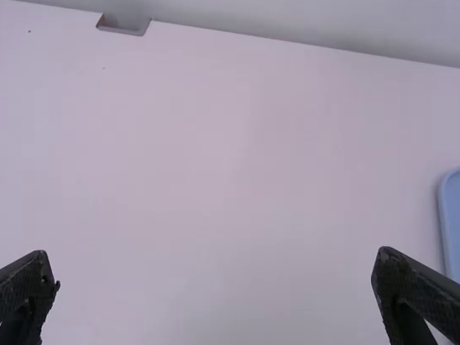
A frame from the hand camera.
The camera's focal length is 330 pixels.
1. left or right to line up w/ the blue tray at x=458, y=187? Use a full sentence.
The lateral correction needed for the blue tray is to the right.
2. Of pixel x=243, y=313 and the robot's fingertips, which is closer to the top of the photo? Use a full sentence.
The robot's fingertips are nearer the top of the photo than pixel x=243, y=313.
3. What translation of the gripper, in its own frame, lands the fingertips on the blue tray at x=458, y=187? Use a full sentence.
The TCP reaches the blue tray at x=458, y=187 after a tool-frame translation of 220 mm to the right, 87 mm down and 178 mm forward.
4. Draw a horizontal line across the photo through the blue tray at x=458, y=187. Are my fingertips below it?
Yes.
